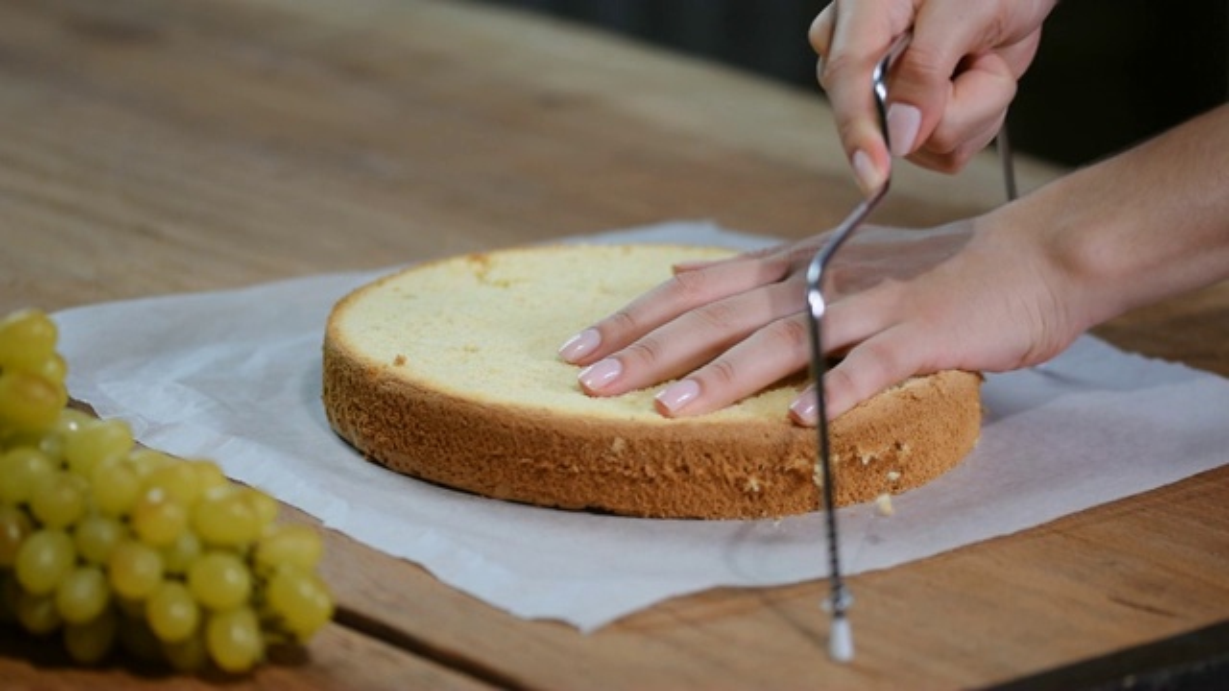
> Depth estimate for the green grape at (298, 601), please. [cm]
85.8 centimetres
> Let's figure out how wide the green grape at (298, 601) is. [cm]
2.0 centimetres
